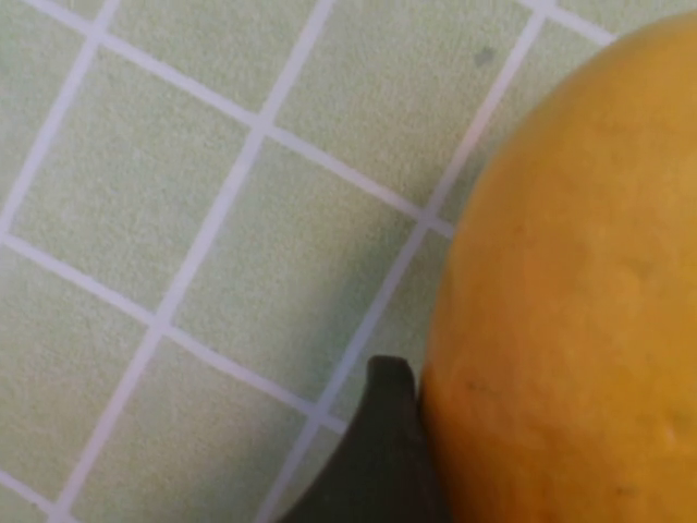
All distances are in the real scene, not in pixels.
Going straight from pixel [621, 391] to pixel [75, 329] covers five inches.
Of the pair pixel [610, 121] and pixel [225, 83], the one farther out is pixel [225, 83].
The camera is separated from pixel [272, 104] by six inches.
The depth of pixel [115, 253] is six inches.
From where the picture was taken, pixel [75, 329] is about six inches away.
